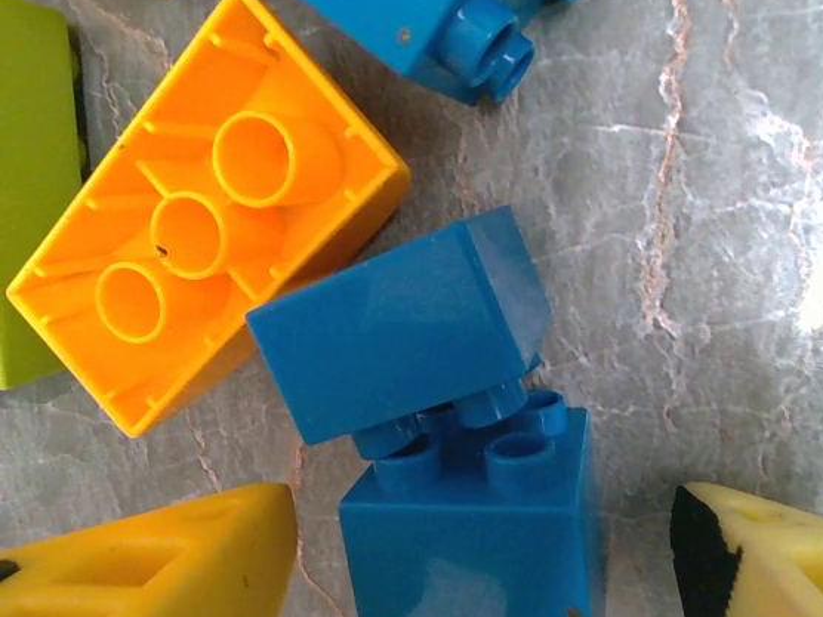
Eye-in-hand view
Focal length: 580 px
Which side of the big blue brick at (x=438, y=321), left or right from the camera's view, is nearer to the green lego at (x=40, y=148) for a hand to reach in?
left
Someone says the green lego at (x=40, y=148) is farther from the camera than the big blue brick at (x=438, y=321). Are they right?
yes
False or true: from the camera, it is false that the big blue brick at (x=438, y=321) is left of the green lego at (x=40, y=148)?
true
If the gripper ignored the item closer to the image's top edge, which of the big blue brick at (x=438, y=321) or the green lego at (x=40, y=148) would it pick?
the big blue brick
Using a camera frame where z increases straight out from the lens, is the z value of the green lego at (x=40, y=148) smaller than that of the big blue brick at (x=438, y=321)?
no
